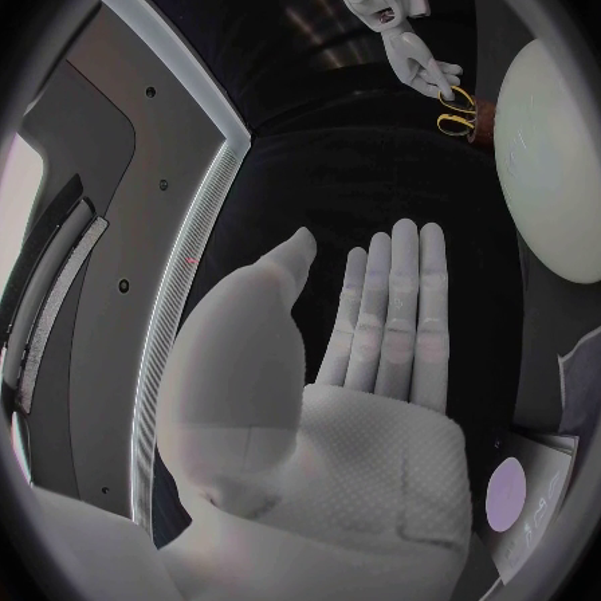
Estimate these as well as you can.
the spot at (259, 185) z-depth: 1.163m.
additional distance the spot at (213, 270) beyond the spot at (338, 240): 0.426m.
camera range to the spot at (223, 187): 1.350m.
